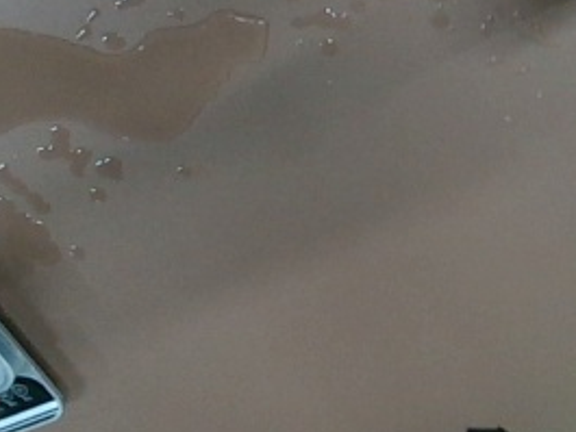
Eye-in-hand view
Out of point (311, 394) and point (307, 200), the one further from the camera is point (311, 394).
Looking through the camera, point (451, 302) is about 60.3 cm away.
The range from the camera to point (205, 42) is 50.6 cm.
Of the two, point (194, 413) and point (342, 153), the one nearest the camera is point (342, 153).
